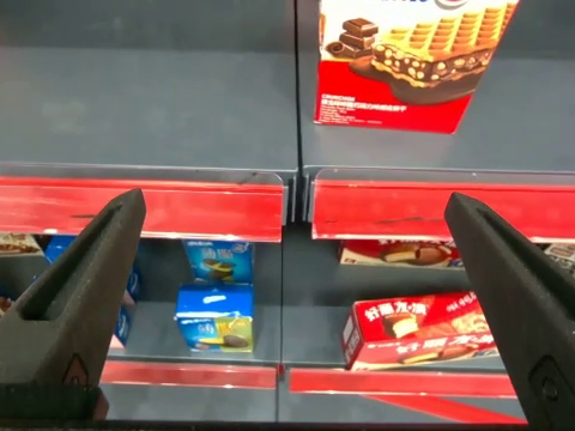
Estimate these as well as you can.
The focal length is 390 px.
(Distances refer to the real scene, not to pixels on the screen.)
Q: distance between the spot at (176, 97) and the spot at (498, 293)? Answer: About 26.0 cm
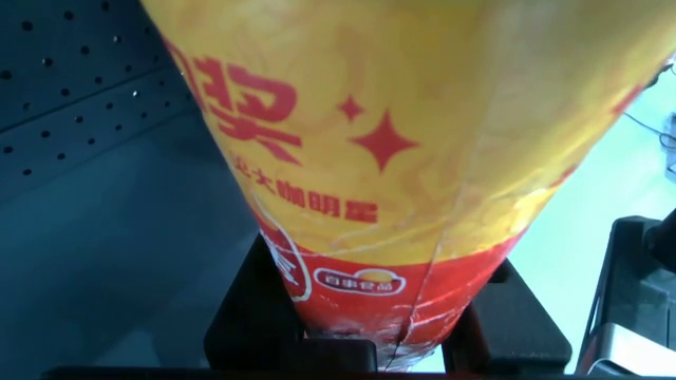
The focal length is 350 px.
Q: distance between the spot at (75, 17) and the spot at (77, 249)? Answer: About 15.8 cm
